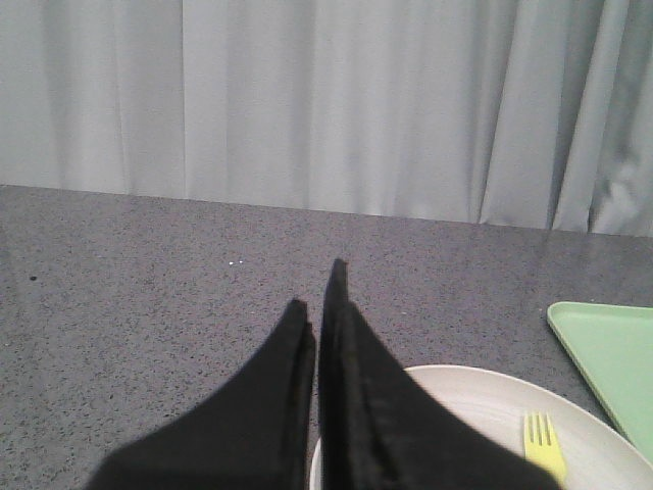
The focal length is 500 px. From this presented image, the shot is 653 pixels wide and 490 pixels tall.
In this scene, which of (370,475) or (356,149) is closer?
(370,475)

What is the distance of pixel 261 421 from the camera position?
67mm

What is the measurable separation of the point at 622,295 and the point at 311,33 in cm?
50.4

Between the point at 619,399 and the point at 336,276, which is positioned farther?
the point at 619,399

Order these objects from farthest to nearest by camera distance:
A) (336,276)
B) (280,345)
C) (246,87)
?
(246,87) > (336,276) > (280,345)

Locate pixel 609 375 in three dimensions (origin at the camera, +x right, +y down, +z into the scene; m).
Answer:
(0.251, 0.136, 0.450)

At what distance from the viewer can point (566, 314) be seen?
1.749 feet

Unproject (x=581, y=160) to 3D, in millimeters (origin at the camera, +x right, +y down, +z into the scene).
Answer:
(361, -87, 717)

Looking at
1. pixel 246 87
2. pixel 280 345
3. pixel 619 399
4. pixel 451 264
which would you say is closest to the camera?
pixel 280 345

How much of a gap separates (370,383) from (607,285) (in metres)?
0.63

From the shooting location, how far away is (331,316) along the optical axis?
0.382 feet

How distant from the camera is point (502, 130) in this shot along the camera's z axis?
695 mm

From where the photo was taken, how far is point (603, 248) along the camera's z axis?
71.3 cm

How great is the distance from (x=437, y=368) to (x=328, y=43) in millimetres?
456

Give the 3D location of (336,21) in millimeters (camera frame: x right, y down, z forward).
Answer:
(12, -263, 660)

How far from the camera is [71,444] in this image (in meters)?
0.34

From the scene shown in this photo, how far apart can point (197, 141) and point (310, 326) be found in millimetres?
652

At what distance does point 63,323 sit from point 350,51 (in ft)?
1.55

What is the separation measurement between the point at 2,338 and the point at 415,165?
1.769ft

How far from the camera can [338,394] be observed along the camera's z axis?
91 millimetres

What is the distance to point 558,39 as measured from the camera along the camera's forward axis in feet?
2.14

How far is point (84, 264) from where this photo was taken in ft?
1.85
